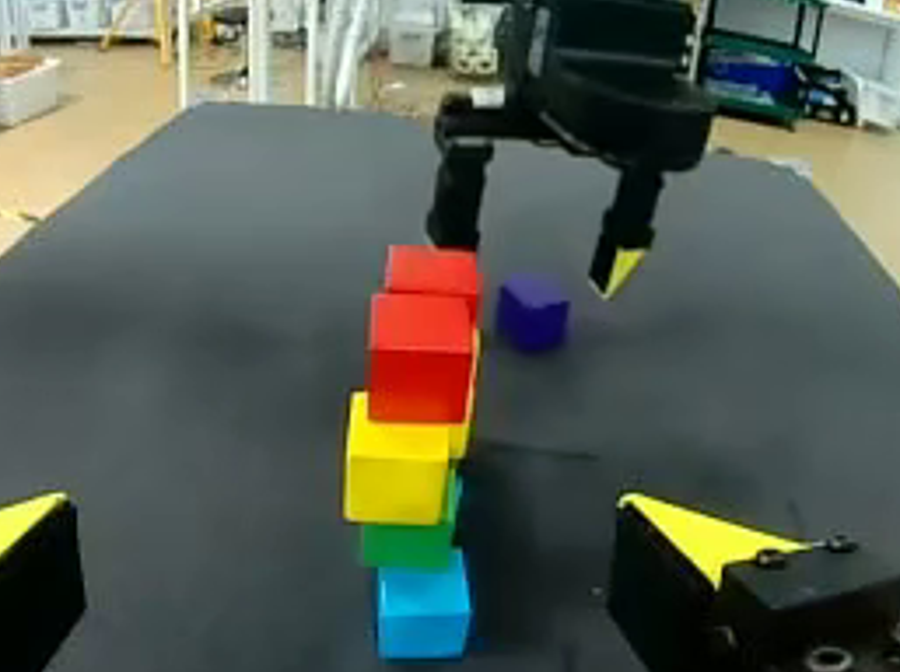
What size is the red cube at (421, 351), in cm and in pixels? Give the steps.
Real size ≈ 3.9 cm
Edges: (421, 295), (421, 421)
Size in the image = 421 - 295 = 126 px
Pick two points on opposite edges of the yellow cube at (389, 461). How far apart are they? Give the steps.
Real size ≈ 3.0 cm
Edges: (348, 456), (448, 469)
Size in the image = √((448 - 348)² + (469 - 456)²) = 101 px
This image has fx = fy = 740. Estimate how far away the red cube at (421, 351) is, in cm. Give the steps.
Distance = focal length × real size / size in the image = 740 × 3.9 / 126 = 22.9 cm
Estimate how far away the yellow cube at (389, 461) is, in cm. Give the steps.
Distance = focal length × real size / size in the image = 740 × 3.0 / 101 = 22.0 cm
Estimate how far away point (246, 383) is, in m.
0.377
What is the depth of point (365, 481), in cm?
21.4
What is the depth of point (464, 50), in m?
4.027
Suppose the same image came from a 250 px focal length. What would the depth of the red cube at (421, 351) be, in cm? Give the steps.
Distance = focal length × real size / size in the image = 250 × 3.9 / 126 = 7.7 cm
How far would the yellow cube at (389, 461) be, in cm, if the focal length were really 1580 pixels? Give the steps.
Distance = focal length × real size / size in the image = 1580 × 3.0 / 101 = 46.9 cm
